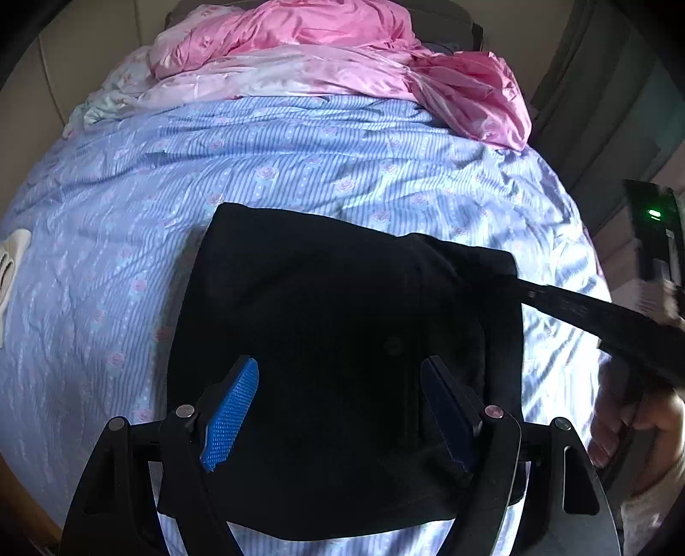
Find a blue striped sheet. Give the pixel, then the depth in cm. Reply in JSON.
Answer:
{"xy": [299, 162], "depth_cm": 31.4}

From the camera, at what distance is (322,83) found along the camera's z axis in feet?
1.201

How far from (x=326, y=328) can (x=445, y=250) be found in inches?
5.24

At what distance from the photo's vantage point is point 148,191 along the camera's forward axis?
273 mm

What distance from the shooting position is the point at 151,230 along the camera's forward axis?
10.08 inches

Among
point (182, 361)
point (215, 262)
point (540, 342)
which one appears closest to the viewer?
point (182, 361)

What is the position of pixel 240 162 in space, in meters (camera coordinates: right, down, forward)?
(-0.131, -0.169, 0.303)

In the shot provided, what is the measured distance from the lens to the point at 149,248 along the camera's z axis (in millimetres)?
249

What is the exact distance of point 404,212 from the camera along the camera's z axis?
0.991 ft

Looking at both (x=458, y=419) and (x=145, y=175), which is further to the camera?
(x=145, y=175)

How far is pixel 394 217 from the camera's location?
0.977 ft

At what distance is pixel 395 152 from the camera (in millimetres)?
341

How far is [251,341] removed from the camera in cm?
19.6

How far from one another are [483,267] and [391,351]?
117mm

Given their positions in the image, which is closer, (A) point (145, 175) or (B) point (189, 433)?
(B) point (189, 433)

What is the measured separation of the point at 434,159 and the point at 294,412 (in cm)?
38.2

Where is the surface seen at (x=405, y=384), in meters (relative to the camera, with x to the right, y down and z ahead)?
(0.051, 0.073, 0.189)

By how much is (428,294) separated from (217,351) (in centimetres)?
18.2

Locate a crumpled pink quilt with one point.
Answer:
(342, 51)
